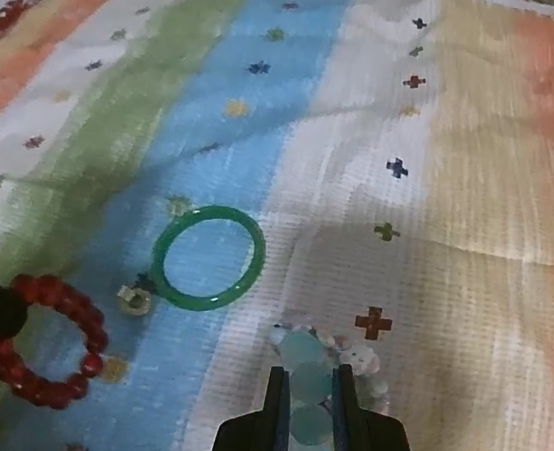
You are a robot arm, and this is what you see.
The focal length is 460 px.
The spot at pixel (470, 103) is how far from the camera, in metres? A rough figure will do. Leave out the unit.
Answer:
0.35
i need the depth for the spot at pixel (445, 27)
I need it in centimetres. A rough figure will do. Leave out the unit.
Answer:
43
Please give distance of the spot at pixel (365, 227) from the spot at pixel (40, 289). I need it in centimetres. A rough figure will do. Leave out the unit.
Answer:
20
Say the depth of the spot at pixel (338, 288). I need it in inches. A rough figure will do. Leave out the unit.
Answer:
10
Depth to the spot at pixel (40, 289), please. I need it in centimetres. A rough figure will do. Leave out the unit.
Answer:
15
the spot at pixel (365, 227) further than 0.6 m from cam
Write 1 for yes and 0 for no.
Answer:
0
